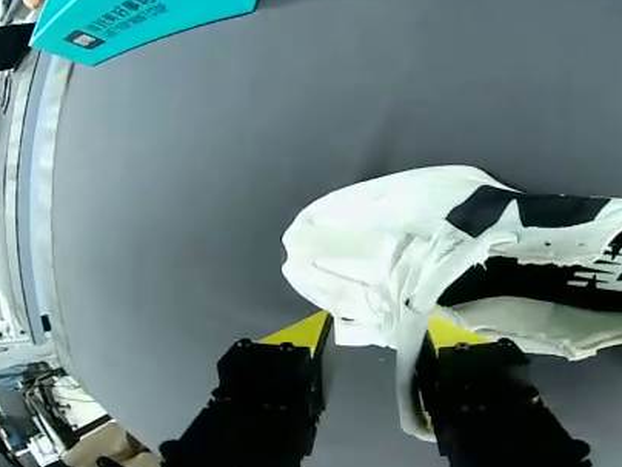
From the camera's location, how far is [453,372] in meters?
0.075

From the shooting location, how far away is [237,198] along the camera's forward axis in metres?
0.290

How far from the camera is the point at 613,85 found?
148 millimetres

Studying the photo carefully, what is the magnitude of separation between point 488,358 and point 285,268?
15.6 centimetres

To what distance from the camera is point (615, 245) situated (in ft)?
0.458

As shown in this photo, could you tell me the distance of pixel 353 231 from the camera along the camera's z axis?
189mm

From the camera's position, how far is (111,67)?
381mm

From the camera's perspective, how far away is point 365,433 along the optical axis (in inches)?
10.50

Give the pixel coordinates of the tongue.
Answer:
(410, 350)

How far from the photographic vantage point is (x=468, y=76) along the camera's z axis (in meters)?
0.199

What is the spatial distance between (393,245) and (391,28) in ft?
0.583

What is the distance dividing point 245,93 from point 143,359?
374 mm

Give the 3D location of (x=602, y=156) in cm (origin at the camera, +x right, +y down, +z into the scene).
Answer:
(21.1, -5.0, 16.2)

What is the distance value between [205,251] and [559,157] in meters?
0.320

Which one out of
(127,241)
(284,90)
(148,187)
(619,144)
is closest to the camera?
(619,144)

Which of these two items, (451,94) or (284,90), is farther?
(284,90)

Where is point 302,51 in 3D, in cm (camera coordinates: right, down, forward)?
(-1.3, -15.5, 25.1)

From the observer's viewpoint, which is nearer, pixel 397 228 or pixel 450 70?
pixel 397 228
